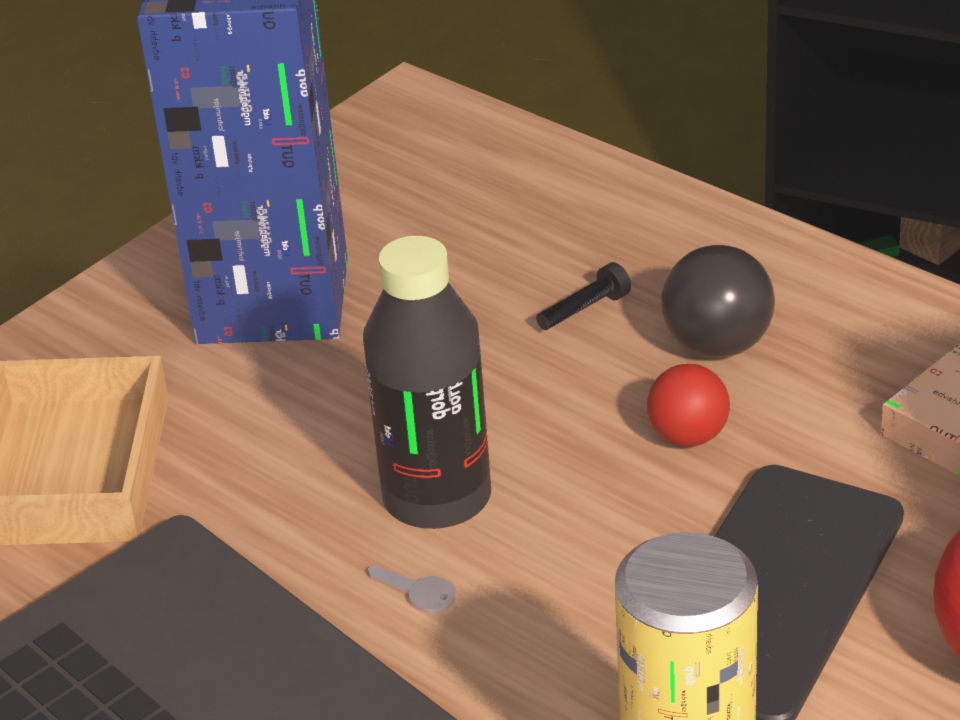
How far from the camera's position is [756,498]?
42.36 inches

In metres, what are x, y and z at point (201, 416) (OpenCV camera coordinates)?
(-0.140, 0.028, 1.161)

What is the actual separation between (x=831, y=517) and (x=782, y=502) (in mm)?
24

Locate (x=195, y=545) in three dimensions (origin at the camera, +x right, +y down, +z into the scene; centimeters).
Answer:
(-13.1, 8.6, 107.0)

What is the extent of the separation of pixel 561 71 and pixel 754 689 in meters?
2.062

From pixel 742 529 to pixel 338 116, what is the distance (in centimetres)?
43.3

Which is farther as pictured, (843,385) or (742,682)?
(843,385)

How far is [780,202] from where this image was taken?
2.337m

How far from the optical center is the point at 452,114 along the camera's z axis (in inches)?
53.74

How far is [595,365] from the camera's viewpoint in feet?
3.849

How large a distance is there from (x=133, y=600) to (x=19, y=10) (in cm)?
218.3

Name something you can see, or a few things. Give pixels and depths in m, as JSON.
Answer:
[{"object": "key", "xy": [420, 590], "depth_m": 1.049}]

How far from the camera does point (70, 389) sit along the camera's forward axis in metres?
1.168

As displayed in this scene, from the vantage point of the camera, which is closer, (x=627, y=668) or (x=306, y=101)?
(x=627, y=668)

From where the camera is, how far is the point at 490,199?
129.4 cm

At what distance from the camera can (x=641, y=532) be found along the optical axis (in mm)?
1075

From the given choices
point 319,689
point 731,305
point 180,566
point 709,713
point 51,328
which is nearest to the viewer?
point 709,713

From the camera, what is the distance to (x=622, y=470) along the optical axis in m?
1.110
